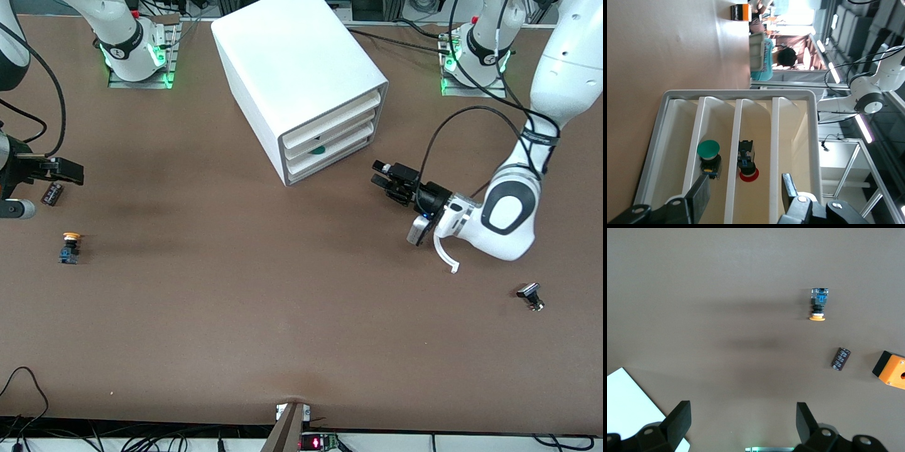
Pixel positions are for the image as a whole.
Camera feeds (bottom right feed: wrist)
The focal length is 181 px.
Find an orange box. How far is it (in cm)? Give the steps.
Position in the image: (890, 370)
Opposite edges: (887, 384), (896, 354)
Span in pixels = √((896 - 887)² + (384 - 354)²) = 31 px
Actual span ≈ 8.4 cm
Distance = focal length · actual span / span in pixels = 181 · 8.4 / 31 = 49.0 cm
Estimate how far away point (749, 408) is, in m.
0.587
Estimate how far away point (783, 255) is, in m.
0.434
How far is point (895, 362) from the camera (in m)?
0.471
